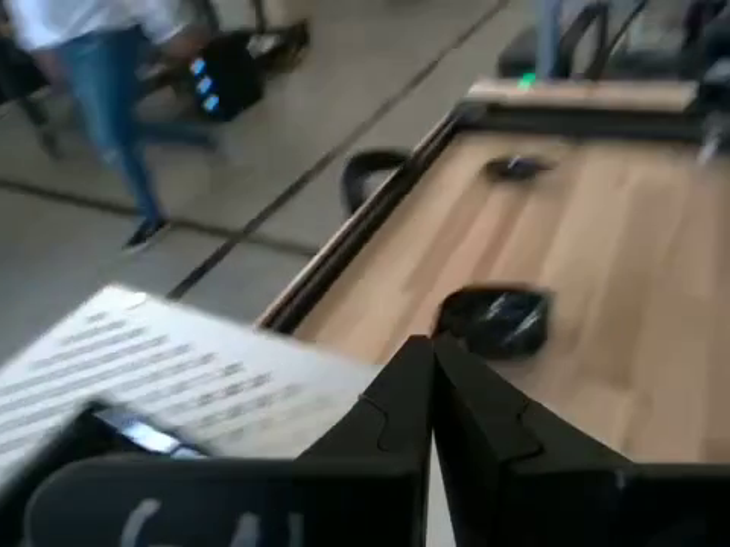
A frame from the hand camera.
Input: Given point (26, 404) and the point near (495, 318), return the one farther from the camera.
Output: The point near (495, 318).
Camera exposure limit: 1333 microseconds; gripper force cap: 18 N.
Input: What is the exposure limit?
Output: The camera exposure limit is 1333 microseconds.
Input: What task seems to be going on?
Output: The task isn't clear, but the gripper is held near a wooden surface with a shiny black item on it.
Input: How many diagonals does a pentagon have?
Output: A pentagon has five diagonals.
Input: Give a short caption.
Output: Gripper above a workspace, person walking past
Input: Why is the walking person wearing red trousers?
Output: The trousers aren't red; they look like blue jeans.
